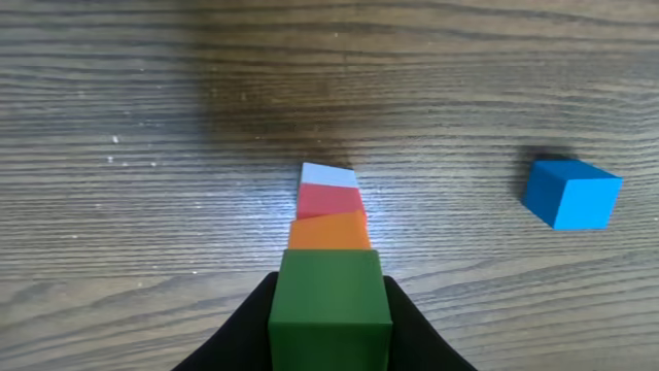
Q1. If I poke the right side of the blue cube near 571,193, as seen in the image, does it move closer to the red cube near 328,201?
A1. Yes

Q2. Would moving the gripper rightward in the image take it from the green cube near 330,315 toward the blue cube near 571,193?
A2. Yes

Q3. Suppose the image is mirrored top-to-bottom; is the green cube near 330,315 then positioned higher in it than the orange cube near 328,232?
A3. Yes

